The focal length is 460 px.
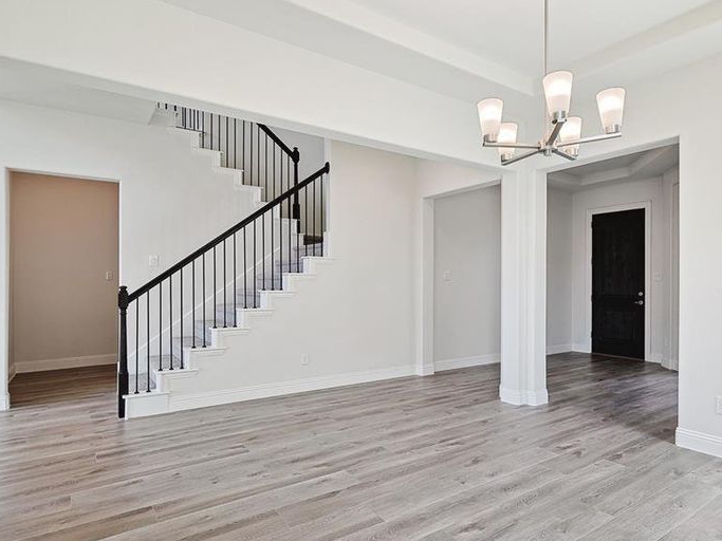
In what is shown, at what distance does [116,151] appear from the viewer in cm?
554

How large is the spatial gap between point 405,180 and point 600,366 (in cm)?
392

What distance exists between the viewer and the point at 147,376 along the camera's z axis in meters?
5.11

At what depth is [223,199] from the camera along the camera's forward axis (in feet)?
20.3

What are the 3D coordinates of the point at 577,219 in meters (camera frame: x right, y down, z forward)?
(3.90, -0.92, 8.00)

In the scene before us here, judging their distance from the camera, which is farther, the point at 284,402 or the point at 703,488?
the point at 284,402

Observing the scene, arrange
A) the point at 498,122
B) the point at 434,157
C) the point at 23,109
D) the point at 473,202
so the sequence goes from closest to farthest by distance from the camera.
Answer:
the point at 498,122 → the point at 434,157 → the point at 23,109 → the point at 473,202

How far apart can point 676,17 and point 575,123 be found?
1.13 meters

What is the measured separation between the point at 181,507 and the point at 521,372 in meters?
3.34

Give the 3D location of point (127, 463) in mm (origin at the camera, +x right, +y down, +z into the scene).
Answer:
(-1605, 1343, 3352)

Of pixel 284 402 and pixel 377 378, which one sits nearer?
pixel 284 402

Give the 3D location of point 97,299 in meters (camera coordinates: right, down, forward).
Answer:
(-3.94, 0.45, 7.41)

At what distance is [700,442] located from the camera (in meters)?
3.17

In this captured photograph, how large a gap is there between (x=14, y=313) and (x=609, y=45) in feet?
25.2

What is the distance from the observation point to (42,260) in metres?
7.07

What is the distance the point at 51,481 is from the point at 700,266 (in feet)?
15.3

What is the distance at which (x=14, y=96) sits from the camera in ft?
16.4

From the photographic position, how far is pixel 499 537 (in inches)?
86.2

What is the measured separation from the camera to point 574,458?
10.3 ft

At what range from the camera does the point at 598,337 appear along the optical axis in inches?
299

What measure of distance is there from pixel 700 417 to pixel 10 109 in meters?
6.92

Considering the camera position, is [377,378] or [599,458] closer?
[599,458]

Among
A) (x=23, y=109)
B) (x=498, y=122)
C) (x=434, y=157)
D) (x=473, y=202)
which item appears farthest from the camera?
(x=473, y=202)
